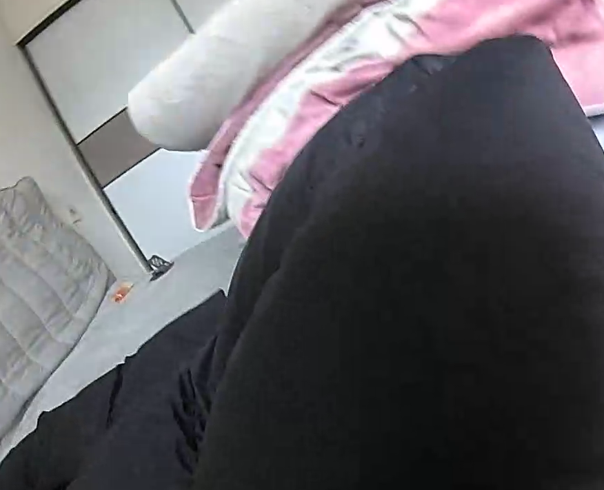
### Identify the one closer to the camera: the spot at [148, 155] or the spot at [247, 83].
spot at [247, 83]

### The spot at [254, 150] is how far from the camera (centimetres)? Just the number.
49.8

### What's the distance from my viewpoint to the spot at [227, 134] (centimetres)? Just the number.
53.8

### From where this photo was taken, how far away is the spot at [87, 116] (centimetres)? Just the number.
202.7

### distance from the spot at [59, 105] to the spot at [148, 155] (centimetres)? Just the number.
63.1

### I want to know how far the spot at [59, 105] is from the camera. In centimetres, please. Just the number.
199.1

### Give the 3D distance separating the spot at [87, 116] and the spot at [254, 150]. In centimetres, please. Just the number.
198.3

